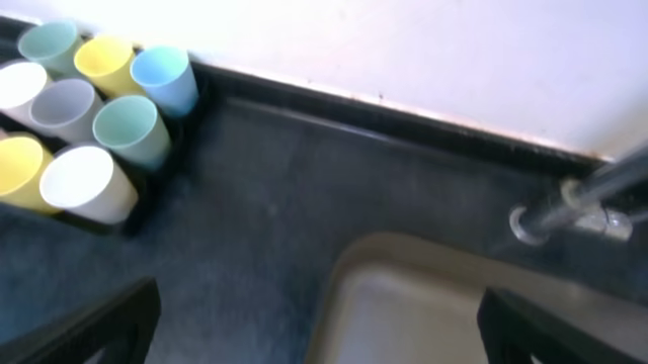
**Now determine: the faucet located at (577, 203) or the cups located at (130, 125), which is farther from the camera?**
cups

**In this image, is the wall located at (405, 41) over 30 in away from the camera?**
no

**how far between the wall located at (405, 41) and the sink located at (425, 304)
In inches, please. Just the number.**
12.1

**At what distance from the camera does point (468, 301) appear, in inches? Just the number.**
15.1

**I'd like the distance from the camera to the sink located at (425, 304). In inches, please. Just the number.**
14.9

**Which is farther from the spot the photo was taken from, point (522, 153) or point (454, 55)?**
point (522, 153)

